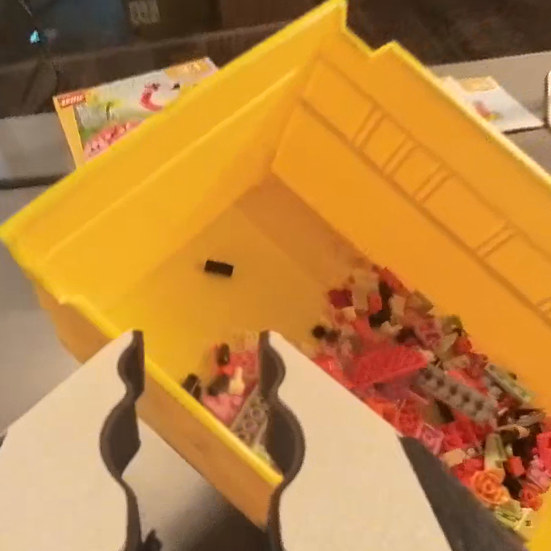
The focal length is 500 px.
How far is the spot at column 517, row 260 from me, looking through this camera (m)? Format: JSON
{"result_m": 0.299}
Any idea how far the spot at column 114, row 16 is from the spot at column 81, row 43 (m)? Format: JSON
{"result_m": 0.361}
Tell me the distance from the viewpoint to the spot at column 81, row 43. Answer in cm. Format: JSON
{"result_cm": 299.2}
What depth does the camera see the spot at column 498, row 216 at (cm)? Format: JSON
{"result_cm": 29.3}
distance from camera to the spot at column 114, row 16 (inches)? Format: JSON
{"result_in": 127.8}
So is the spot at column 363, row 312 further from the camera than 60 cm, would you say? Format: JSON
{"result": false}
